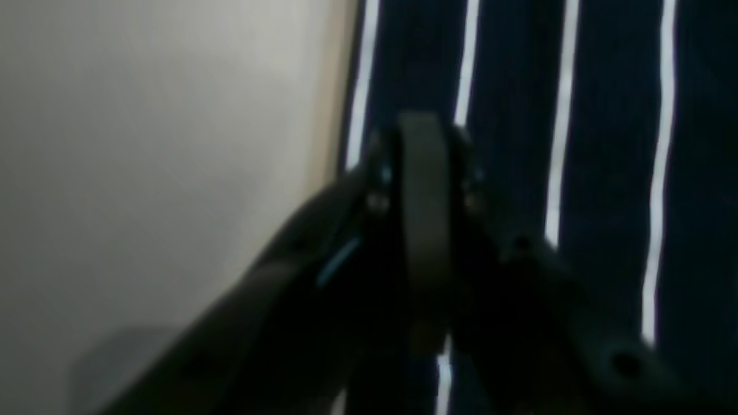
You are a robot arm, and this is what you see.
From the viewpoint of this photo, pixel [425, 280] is 9.5 centimeters away.
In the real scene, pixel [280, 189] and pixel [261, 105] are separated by 2.2 centimeters, point to point.
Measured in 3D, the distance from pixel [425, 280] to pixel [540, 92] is 7.2 centimeters.
